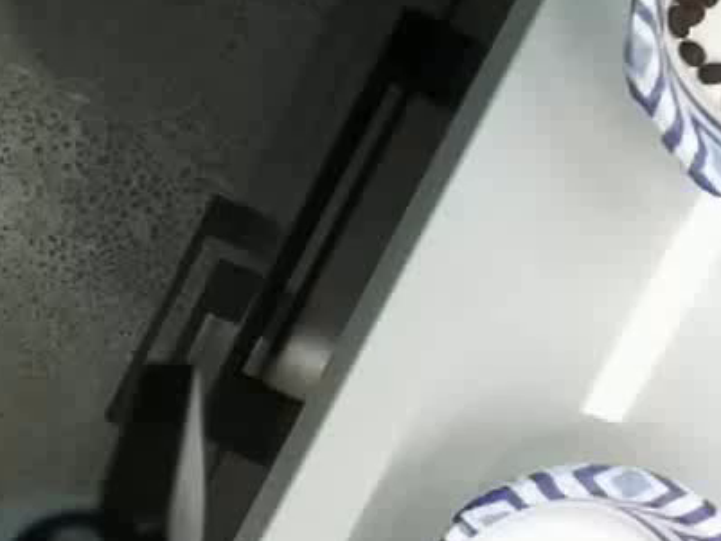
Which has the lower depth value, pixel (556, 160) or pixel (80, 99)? pixel (556, 160)
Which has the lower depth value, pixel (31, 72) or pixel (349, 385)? pixel (349, 385)
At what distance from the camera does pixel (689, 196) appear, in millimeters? 494 millimeters
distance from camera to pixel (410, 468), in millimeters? 505 millimeters
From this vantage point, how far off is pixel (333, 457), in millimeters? 501 millimeters
